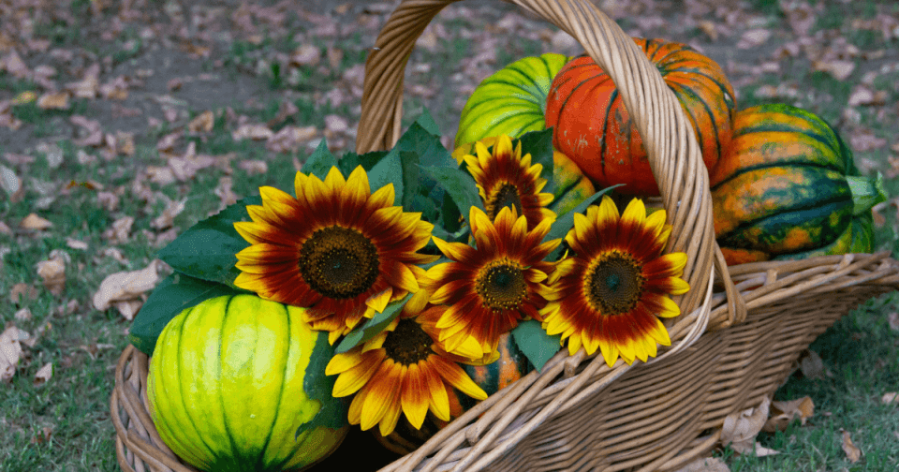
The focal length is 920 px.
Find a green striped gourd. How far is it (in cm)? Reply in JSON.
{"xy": [509, 100], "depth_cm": 84.6}
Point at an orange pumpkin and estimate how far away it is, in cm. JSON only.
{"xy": [613, 126], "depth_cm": 72.4}
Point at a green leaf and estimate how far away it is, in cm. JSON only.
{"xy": [170, 306], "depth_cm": 67.9}
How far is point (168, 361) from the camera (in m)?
0.612
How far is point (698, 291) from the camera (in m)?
0.644
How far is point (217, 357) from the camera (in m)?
0.600
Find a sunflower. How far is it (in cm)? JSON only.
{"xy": [331, 249], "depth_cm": 61.9}
